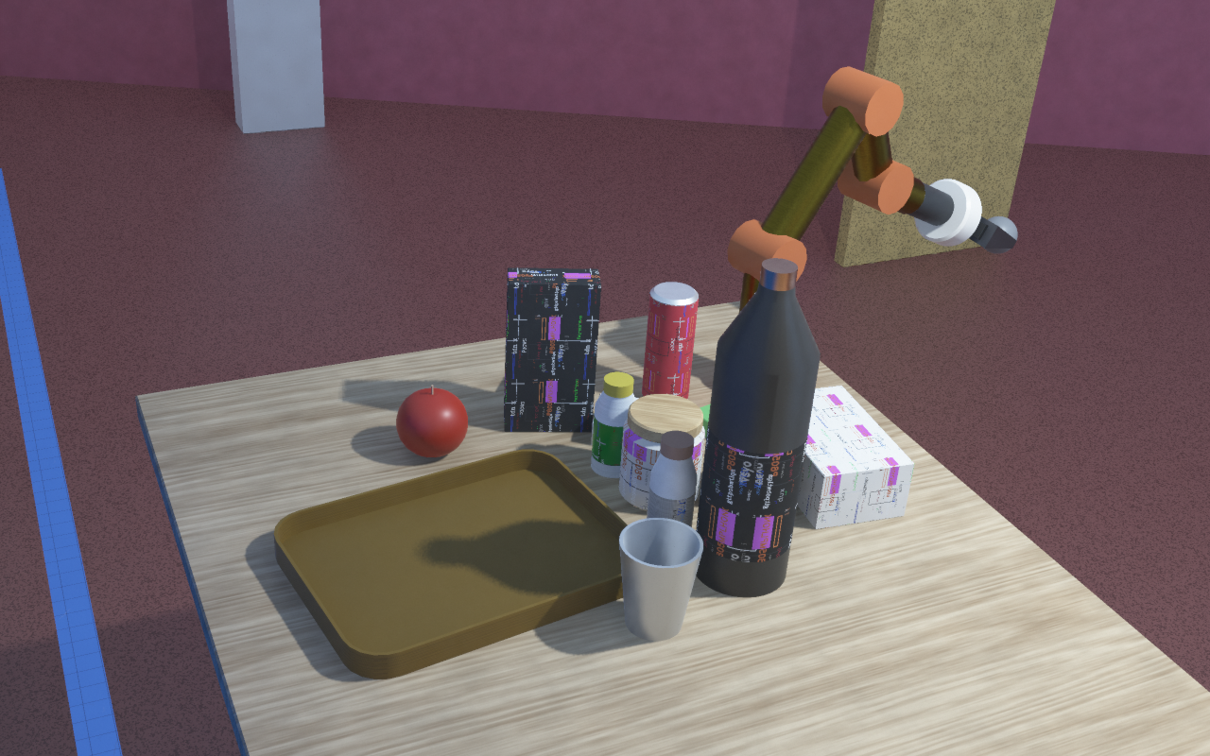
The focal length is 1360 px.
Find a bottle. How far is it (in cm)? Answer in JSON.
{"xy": [611, 423], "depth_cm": 136.4}
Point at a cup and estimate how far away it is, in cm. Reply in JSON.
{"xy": [656, 585], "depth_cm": 113.9}
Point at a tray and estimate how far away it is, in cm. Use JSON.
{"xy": [451, 560], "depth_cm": 125.4}
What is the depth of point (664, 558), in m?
1.20
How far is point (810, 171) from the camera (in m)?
1.48
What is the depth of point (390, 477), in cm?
137.2
